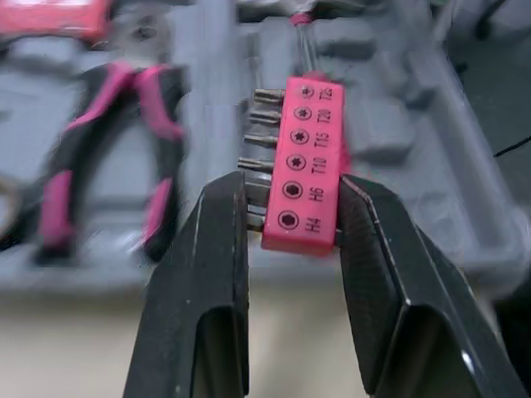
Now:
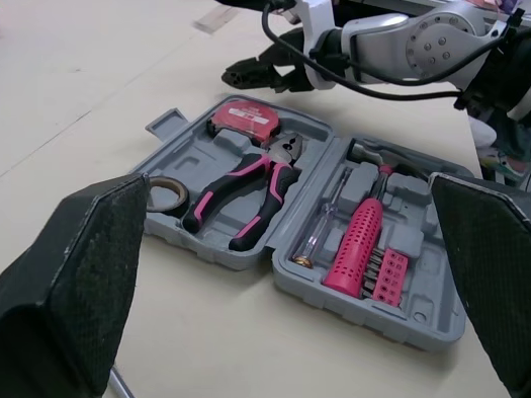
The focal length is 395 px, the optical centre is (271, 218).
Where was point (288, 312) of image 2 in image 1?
hidden
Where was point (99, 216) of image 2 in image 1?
on the gripper
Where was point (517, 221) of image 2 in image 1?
on the gripper
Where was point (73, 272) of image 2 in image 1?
on the gripper
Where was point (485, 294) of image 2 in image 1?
on the gripper
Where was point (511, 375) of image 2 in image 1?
on the gripper
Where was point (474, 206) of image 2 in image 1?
on the gripper
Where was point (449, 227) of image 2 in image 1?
on the gripper
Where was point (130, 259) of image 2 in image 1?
on the gripper
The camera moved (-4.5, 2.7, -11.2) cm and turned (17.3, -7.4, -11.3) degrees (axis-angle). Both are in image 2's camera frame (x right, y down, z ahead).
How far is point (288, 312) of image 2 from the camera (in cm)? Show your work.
Match in image 1: hidden, so can't triangulate
Depth by eye ≈ 25.3 cm
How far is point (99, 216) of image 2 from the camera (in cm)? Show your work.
Match in image 1: it moves with the camera, so can't triangulate
Depth by eye ≈ 6.9 cm
